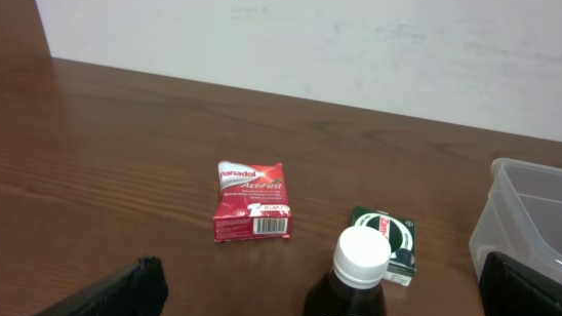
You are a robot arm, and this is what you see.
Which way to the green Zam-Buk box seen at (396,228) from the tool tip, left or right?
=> Right.
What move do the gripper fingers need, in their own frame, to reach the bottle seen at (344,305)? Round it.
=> 2 cm right, 9 cm down, 6 cm forward.
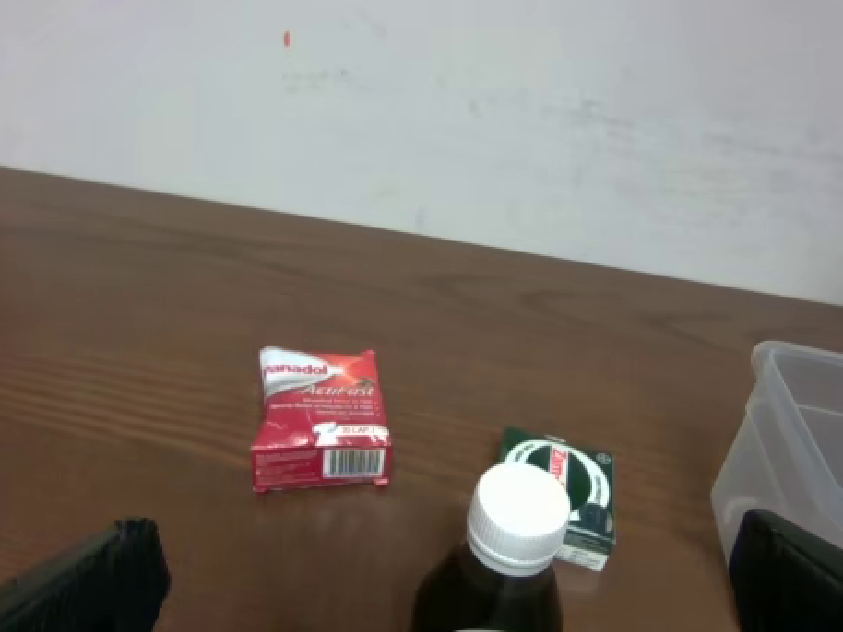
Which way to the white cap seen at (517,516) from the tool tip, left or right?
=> Right.
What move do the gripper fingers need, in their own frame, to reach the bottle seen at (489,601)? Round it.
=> 2 cm right, 8 cm down, 6 cm forward.
